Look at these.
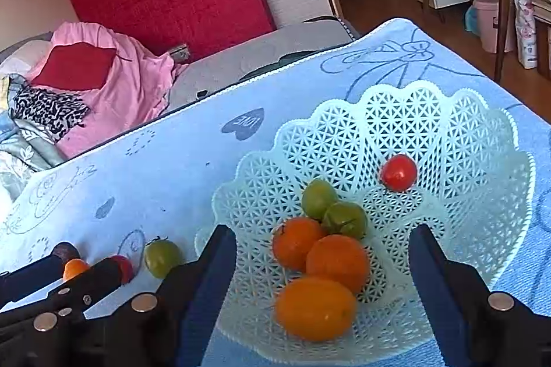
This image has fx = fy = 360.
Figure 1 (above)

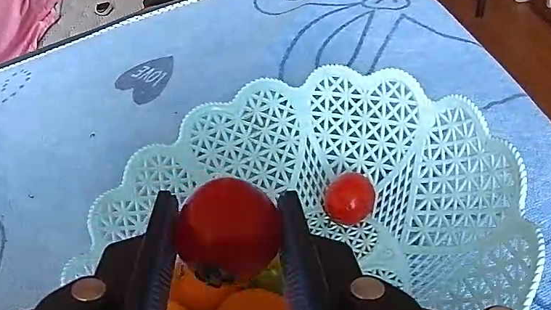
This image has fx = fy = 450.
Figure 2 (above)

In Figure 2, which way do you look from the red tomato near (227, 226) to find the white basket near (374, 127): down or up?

Up.

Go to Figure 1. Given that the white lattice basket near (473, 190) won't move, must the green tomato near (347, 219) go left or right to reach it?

Right.

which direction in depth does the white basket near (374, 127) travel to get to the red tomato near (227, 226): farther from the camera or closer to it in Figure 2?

Closer.

